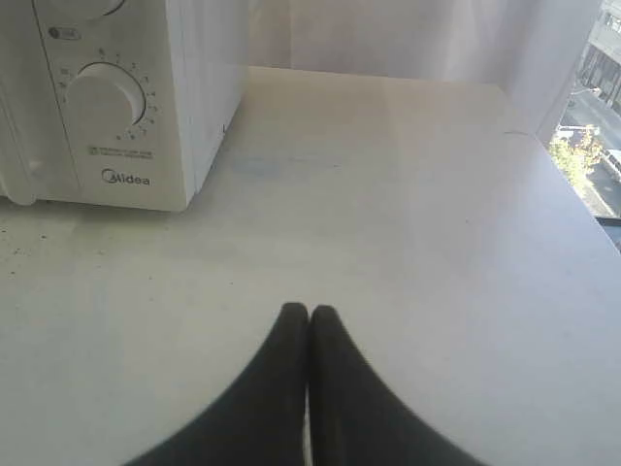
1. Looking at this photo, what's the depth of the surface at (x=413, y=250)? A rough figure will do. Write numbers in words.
fifteen inches
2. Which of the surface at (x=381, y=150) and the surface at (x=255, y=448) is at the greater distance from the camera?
the surface at (x=381, y=150)
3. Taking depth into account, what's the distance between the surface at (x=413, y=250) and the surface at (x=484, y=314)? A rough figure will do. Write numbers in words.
three inches
